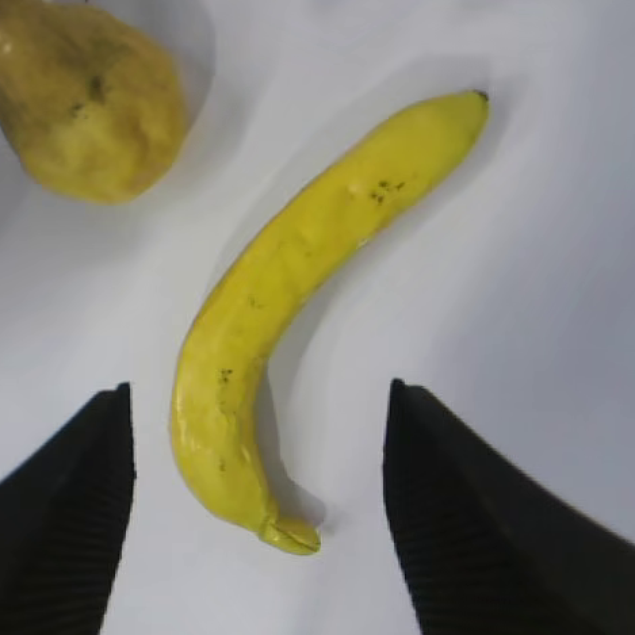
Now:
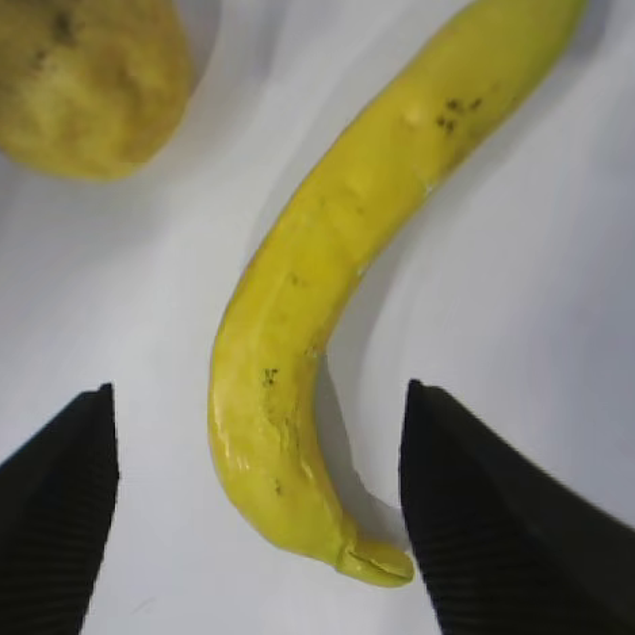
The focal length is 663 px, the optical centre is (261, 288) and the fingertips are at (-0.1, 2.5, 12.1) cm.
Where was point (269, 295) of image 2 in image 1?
[231, 311]
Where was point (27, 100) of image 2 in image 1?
[59, 139]
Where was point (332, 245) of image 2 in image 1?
[283, 278]
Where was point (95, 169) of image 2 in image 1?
[102, 196]
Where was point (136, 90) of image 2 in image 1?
[145, 140]
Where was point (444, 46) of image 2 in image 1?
[381, 140]
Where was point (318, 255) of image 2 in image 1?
[272, 284]
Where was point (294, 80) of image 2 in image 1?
[262, 143]
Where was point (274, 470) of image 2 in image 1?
[220, 451]
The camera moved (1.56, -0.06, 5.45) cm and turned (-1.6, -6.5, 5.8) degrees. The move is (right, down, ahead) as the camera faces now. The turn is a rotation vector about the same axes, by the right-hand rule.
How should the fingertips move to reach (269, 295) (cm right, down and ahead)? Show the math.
Match in image 1: (231, 311)
Lens distortion: small
With the camera's turn undone = (231, 311) rotated by (1.6, 6.5, -5.8) degrees = (308, 292)
Disparity in x = 308 - 269 = 39 px
Pixels from centre = 308 - 261 = 47 px
Depth = (focal length · move right - pixels from centre · move ahead) / disparity = (663 · 1.56 - 47 · 5.45) / 39 = (1034.28 - 256.15) / 39 = 778.13 / 39 = 20.0 cm
Right of the camera = (x - centre x) · depth / focal length = (269 - 261) · 20.0 / 663 = 0.2 cm
Down from the camera = (y - centre y) · depth / focal length = (295 - 288) · 20.0 / 663 = 0.2 cm
Offset = (right, down, depth) - fingertips = (0.2, 0.2, 20.0) - (-0.1, 2.5, 12.1) = (0.3, -2.3, 7.9) cm
Would the fingertips close on that exact spot? no
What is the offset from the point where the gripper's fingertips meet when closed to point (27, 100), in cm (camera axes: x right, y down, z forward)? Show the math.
Match in image 1: (59, 139)
Lens distortion: small
With the camera's turn undone = (59, 139) rotated by (1.6, 6.5, -5.8) degrees = (123, 141)
Disparity in x = 123 - 27 = 96 px
Pixels from centre = 123 - 261 = -138 px
Depth = (focal length · move right - pixels from centre · move ahead) / disparity = (663 · 1.56 - (-138) · 5.45) / 96 = (1034.28 - (-752.1)) / 96 = 1786.38 / 96 = 18.6 cm
Right of the camera = (x - centre x) · depth / focal length = (27 - 261) · 18.6 / 663 = -6.6 cm
Down from the camera = (y - centre y) · depth / focal length = (100 - 288) · 18.6 / 663 = -5.3 cm
Offset = (right, down, depth) - fingertips = (-6.6, -5.3, 18.6) - (-0.1, 2.5, 12.1) = (-6.5, -7.8, 6.5) cm
Would the fingertips close on that exact spot? no
